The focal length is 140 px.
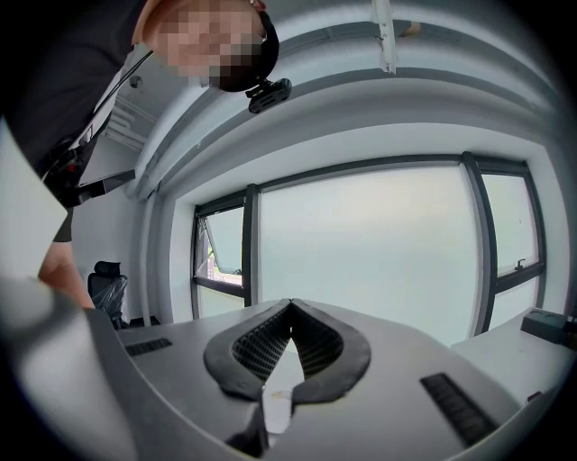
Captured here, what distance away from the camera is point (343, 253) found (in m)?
0.80

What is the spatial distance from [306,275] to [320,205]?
0.47 m

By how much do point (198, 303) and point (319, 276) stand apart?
143.3 cm

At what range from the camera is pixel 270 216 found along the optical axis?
1.05 metres

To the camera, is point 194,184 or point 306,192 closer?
point 306,192

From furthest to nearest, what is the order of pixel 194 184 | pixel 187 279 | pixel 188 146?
pixel 187 279 > pixel 194 184 > pixel 188 146

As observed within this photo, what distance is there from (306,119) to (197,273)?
68.37 inches

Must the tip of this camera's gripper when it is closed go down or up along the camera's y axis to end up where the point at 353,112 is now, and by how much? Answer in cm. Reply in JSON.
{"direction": "up", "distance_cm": 64.5}

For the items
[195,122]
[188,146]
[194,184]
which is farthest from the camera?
[194,184]

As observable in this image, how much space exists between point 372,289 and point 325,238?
43.3cm

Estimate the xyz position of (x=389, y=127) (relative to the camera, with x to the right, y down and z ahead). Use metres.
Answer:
(0.456, -0.477, 0.463)

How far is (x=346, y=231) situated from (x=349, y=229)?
0.02 metres

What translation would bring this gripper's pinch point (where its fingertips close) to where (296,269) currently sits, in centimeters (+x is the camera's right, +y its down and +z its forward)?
(4.3, 22.1, 80.7)

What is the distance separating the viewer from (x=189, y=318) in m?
1.19

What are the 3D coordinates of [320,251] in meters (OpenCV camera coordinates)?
(0.191, 0.142, 0.862)

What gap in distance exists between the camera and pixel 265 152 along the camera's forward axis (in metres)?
0.71

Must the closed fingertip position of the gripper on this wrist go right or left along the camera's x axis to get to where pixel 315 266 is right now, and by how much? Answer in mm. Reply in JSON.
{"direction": "right", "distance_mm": 170}

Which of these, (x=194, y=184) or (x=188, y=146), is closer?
(x=188, y=146)

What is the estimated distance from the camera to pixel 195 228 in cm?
137.9

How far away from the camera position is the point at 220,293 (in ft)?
3.84

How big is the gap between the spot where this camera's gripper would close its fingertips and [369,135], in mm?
781

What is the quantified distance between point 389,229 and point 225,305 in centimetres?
146.1

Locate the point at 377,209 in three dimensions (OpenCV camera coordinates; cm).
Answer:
(52.8, -12.5, 74.9)

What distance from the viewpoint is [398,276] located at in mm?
653

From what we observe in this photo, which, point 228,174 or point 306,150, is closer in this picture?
point 306,150

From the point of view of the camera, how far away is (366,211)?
77.4cm

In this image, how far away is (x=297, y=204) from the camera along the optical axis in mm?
971
